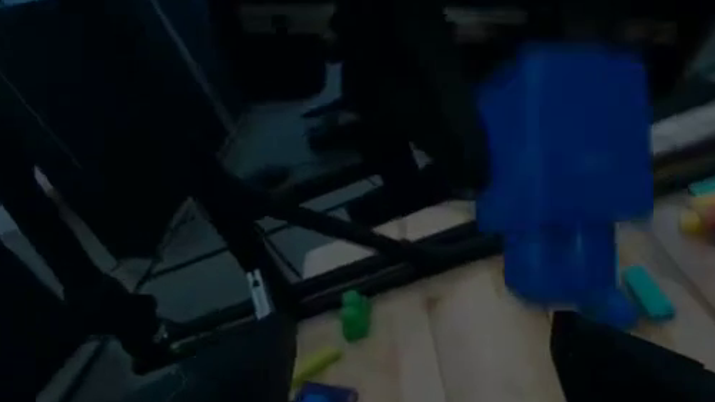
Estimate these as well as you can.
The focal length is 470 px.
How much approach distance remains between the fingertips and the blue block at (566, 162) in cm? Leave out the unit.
0.7
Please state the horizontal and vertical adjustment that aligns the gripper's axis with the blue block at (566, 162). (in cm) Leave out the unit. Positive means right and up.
+3.0, +3.8
